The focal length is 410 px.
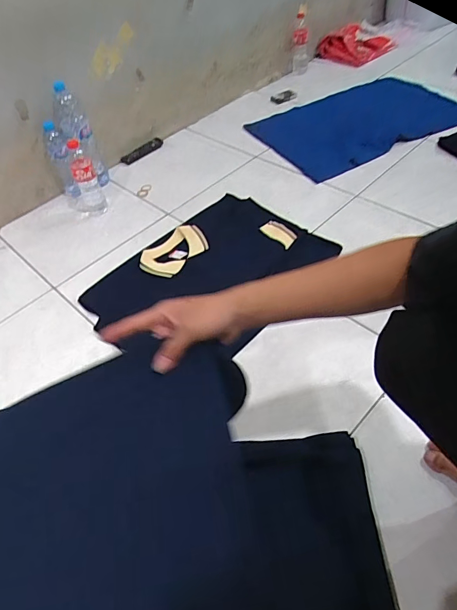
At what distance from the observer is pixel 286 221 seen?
107.6cm

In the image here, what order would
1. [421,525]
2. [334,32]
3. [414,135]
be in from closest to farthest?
1. [421,525]
2. [414,135]
3. [334,32]

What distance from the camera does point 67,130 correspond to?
1.19 metres

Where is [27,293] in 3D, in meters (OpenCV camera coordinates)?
(-0.555, -0.032, 1.130)

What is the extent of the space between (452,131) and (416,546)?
1027 mm

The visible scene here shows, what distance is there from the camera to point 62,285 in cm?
109.0

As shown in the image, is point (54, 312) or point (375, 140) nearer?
point (54, 312)

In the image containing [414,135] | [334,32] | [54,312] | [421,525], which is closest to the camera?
[421,525]

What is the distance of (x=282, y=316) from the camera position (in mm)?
503

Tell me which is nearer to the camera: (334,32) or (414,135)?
(414,135)

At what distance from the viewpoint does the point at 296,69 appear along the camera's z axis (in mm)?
1382

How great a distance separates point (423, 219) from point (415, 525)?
72.3 cm

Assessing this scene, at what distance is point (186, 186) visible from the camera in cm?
138.0

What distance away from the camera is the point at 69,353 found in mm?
948

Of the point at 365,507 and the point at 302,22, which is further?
the point at 302,22

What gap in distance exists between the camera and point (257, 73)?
134.4cm

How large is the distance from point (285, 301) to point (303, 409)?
34.7 centimetres

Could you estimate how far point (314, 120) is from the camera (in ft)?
4.45

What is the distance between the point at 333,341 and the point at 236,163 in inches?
32.10

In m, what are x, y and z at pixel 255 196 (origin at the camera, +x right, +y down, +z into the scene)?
(0.074, -0.304, 1.151)

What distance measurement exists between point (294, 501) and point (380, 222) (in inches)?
27.92

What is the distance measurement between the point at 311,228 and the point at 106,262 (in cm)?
55.7

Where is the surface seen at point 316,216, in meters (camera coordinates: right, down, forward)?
(0.230, -0.232, 1.073)
